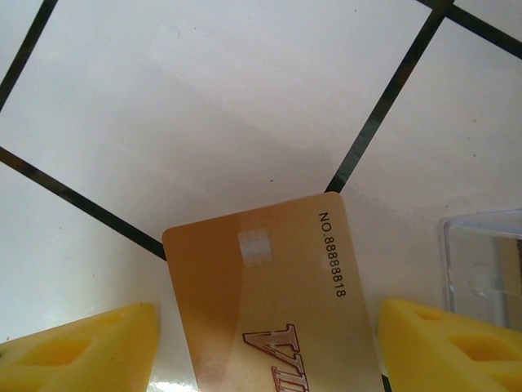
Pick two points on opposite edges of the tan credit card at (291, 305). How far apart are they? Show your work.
Real size ≈ 5.3 cm
Opposite edges: (184, 330), (361, 290)
Apparent size = sqrt((361 - 184)^2 + (330 - 290)^2) = 181 px
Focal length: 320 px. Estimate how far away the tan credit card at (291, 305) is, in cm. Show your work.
Depth = focal length * real size / apparent size = 320 * 5.3 / 181 = 9.4 cm
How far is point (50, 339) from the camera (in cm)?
7.0
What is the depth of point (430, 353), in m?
0.066
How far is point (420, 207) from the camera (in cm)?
9.1
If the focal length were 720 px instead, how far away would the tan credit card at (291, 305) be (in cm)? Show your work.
Depth = focal length * real size / apparent size = 720 * 5.3 / 181 = 21.1 cm
